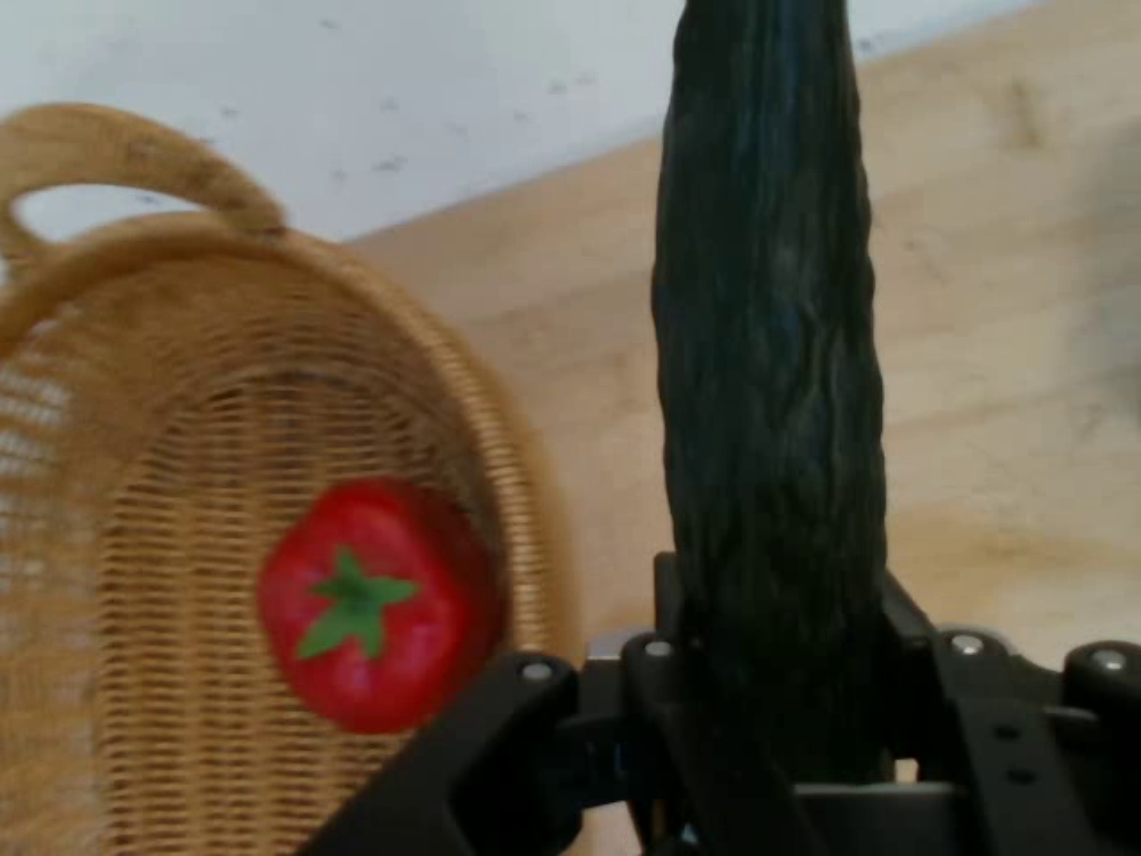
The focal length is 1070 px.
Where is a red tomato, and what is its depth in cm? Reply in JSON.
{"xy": [375, 603], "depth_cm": 33.8}
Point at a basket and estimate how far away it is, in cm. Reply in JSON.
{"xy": [161, 535], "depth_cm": 42.2}
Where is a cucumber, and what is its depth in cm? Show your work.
Location: (769, 359)
Edges: (660, 397), (881, 380)
Apparent size = √((881 - 660)² + (397 - 380)²) = 222 px
Physical size ≈ 2.9 cm
Distance = focal length · physical size / apparent size = 1070 · 2.9 / 222 = 14.0 cm
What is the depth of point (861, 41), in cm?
34.4
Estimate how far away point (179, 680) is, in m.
0.418
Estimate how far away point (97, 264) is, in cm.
37.1
